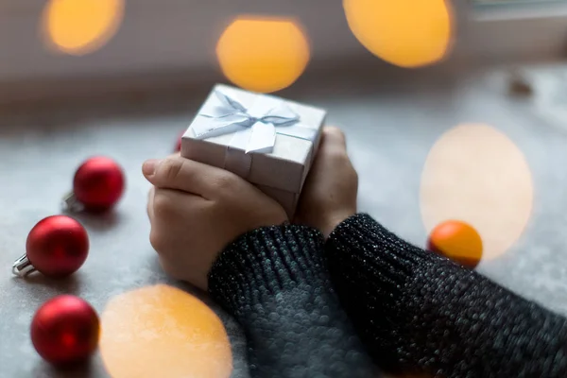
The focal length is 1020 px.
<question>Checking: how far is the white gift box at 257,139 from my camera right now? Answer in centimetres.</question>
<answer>About 62.9 cm.</answer>
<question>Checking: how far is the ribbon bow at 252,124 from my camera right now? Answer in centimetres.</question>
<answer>About 65.0 cm.</answer>
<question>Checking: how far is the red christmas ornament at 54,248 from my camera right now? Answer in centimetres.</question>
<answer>About 62.5 cm.</answer>
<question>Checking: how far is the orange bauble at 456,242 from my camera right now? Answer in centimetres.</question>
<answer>About 66.8 cm.</answer>
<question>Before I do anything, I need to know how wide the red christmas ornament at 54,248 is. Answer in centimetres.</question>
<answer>Maybe 3.7 cm.</answer>
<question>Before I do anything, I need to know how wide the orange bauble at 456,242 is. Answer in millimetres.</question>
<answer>Looks like 36 mm.</answer>
